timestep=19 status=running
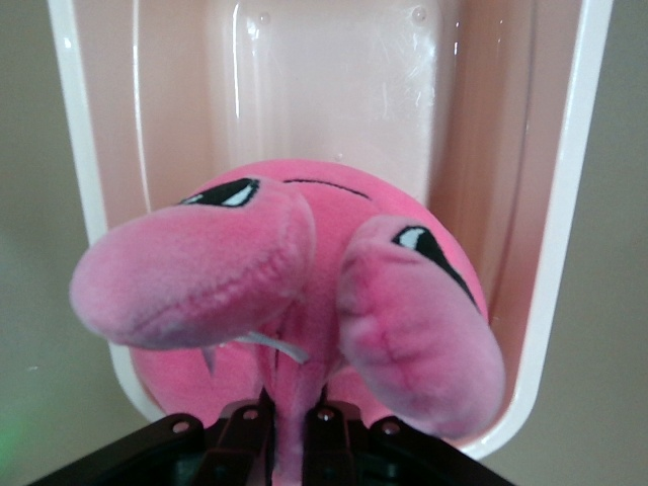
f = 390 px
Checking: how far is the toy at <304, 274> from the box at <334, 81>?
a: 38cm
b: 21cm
b
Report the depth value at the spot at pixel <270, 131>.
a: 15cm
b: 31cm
b
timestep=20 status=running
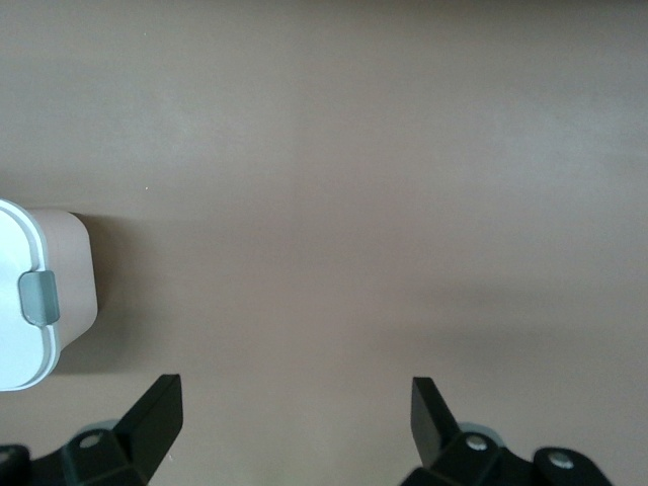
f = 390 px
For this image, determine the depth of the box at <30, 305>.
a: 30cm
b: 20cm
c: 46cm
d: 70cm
c
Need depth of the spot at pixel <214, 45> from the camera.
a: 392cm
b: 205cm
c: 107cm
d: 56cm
d
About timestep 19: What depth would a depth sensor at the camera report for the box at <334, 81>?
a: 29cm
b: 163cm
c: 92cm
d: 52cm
a
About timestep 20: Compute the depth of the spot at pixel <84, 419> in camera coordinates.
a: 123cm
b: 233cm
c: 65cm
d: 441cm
c
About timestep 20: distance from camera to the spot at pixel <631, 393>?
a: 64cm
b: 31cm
a
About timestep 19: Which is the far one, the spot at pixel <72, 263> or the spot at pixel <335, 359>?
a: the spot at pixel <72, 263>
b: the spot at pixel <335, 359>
a
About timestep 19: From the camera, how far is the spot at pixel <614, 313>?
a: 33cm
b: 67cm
a
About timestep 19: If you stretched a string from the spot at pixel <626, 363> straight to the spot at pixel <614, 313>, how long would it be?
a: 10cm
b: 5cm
b
